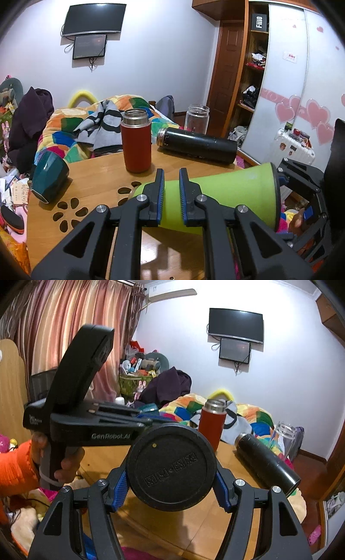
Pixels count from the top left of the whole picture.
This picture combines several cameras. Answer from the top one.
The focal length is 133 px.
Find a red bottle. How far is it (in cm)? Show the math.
Position in the image: (136, 142)
Edge pixels: (121, 141), (151, 140)
Apparent size = sqrt((151 - 121)^2 + (141 - 140)^2) = 30 px
Physical size: about 5.8 cm
Depth = focal length * physical size / apparent size = 133 * 5.8 / 30 = 25.7 cm
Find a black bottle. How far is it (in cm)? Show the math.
Position in the image: (198, 145)
Edge pixels: (156, 137), (236, 154)
Apparent size = sqrt((236 - 156)^2 + (154 - 137)^2) = 82 px
Physical size: about 21.1 cm
Depth = focal length * physical size / apparent size = 133 * 21.1 / 82 = 34.2 cm
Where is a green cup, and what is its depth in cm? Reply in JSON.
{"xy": [229, 194], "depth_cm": 8.4}
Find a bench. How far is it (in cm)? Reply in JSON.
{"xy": [103, 172], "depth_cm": 26.3}
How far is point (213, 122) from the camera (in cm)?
248.4
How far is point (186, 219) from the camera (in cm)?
6.6
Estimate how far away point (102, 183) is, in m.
0.23
